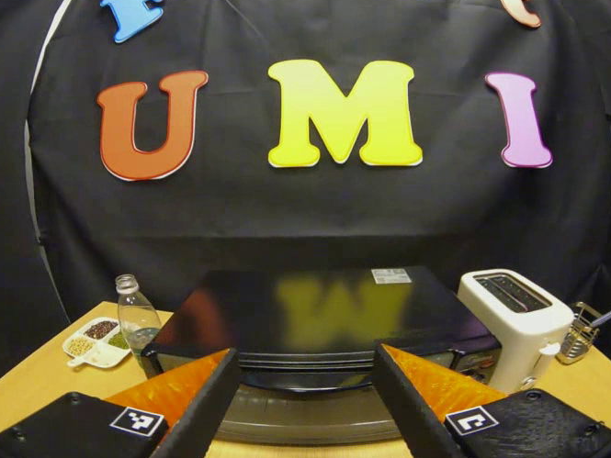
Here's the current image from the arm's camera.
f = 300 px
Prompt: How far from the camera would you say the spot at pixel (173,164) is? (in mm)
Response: 575 millimetres.

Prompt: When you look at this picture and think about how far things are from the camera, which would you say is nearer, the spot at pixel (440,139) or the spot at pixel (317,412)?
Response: The spot at pixel (317,412).

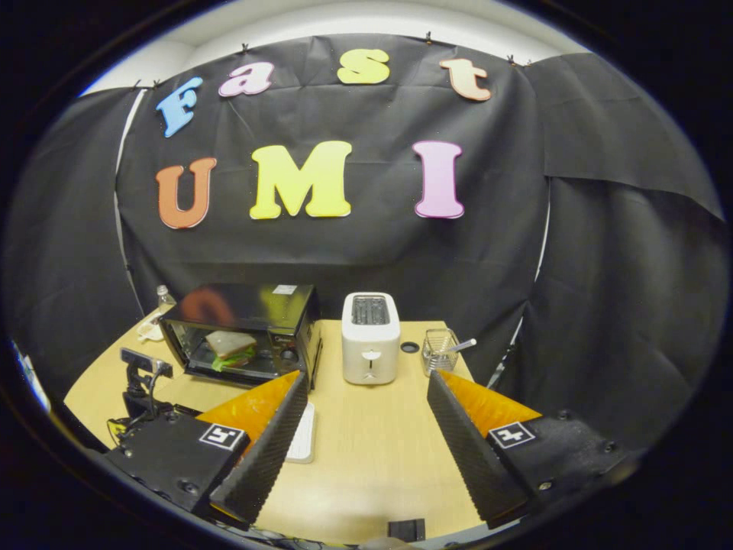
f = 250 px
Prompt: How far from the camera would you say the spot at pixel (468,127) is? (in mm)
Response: 657 millimetres.

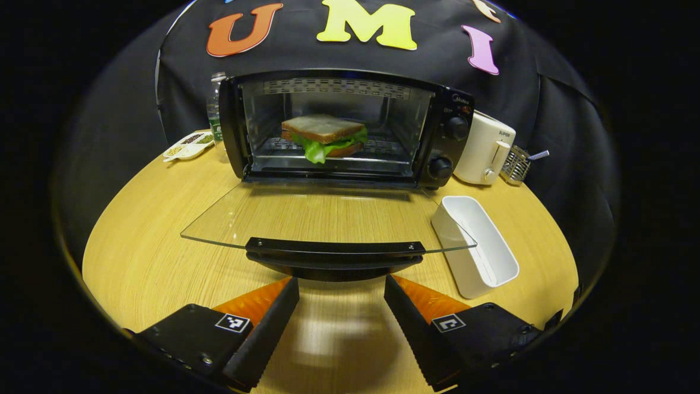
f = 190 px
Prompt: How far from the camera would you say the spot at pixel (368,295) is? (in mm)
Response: 159 millimetres.

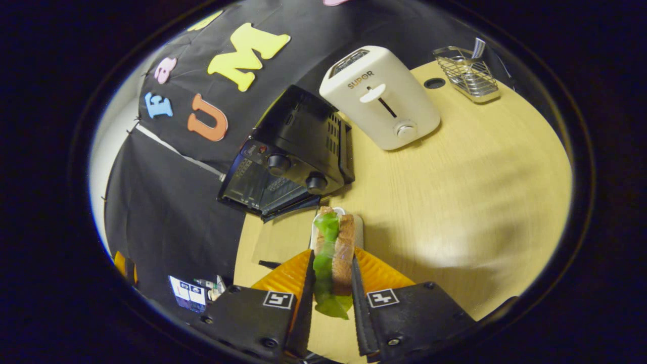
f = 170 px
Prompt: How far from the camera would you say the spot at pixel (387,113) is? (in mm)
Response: 168 millimetres.

